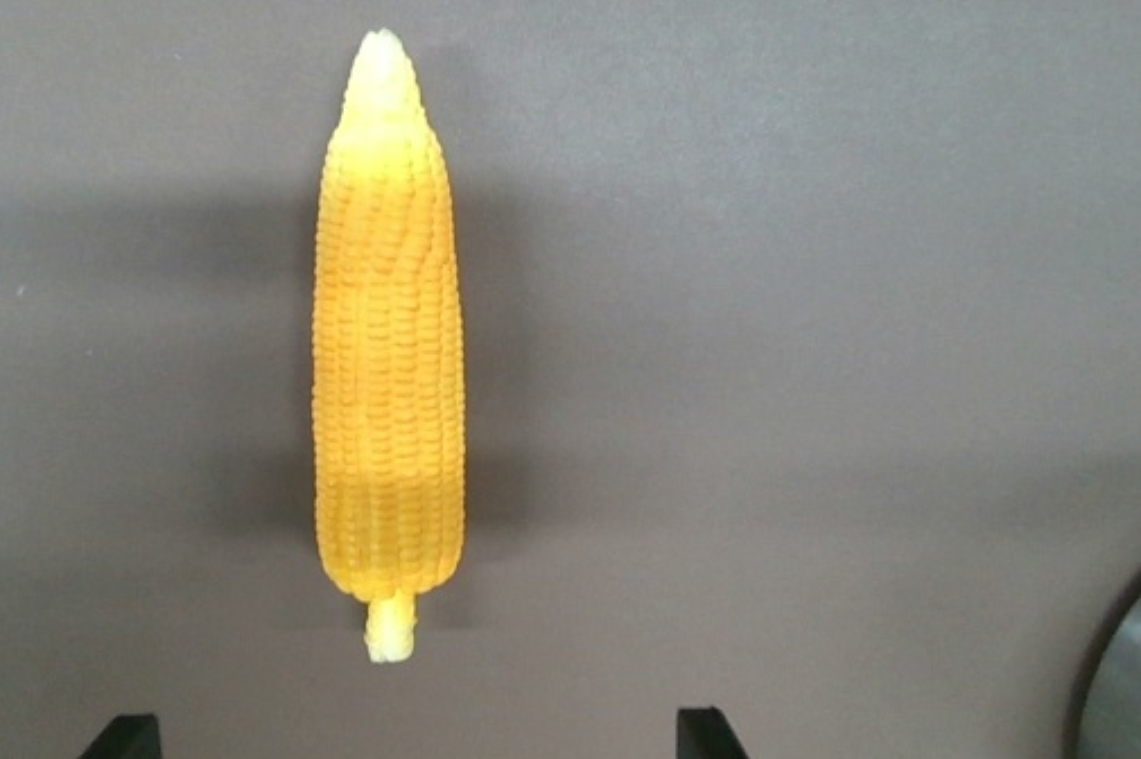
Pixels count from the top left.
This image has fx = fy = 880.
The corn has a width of 0.047 meters.
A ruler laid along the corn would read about 0.208 meters.
